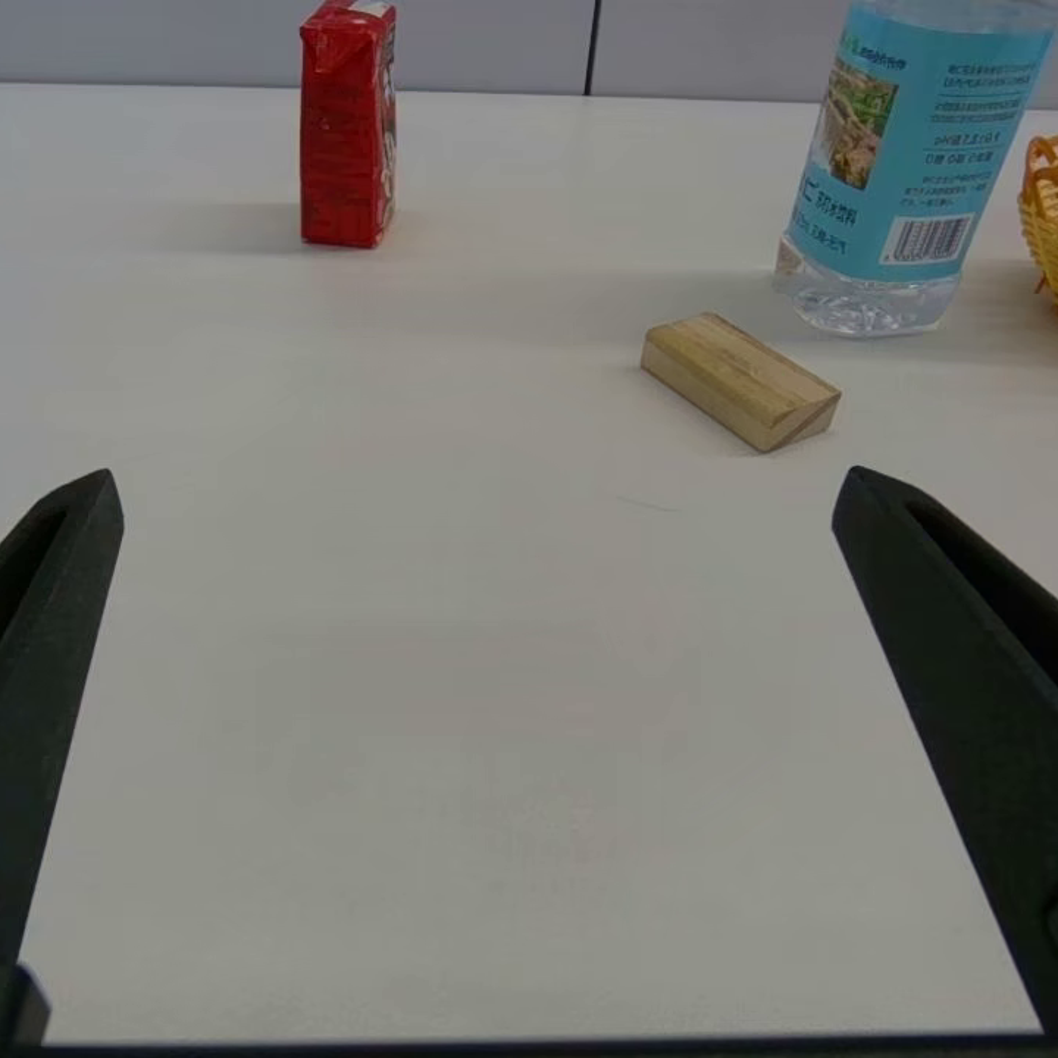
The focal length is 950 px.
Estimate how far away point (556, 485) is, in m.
0.286
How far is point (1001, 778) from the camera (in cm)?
8.8
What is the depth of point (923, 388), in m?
0.333
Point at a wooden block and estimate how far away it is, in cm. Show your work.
Location: (739, 379)
Edge pixels: (650, 329), (819, 432)
Span in the image = √((819 - 650)² + (432 - 329)²) = 198 px
True span ≈ 6.6 cm
Depth = focal length × true span / span in the image = 950 × 6.6 / 198 = 31.7 cm
